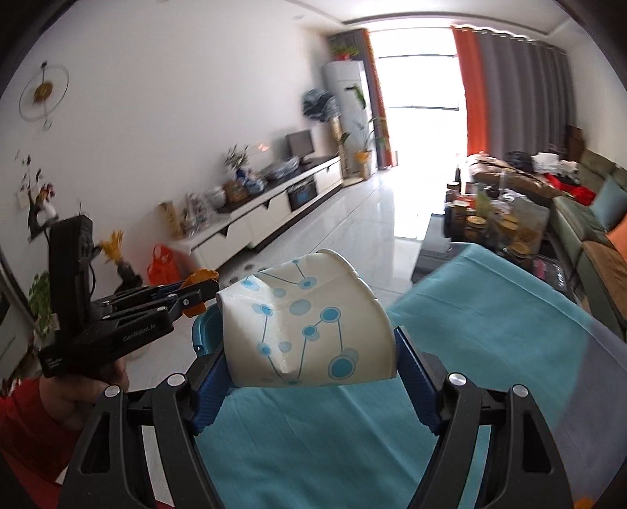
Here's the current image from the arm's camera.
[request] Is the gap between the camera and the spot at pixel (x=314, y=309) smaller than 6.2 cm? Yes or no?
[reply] No.
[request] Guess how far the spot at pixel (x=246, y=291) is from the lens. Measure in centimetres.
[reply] 11 cm.
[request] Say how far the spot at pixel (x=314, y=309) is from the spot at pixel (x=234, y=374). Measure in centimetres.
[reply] 5 cm.
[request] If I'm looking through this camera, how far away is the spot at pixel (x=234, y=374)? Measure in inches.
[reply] 4 in.
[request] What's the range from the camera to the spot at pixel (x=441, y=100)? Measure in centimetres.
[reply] 250 cm.
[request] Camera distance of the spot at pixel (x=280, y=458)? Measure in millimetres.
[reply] 145 mm.
